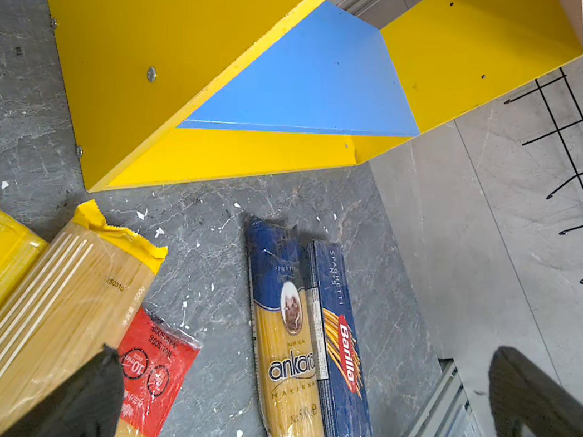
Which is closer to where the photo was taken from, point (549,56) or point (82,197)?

point (82,197)

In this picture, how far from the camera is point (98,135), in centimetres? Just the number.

32.4

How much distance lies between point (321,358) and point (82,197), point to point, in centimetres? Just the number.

31.5

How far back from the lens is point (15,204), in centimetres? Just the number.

31.1

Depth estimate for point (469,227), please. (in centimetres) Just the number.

73.1

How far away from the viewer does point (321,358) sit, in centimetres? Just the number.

48.2

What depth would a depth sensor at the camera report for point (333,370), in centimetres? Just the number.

48.0

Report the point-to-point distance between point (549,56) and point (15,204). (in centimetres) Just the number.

65.5

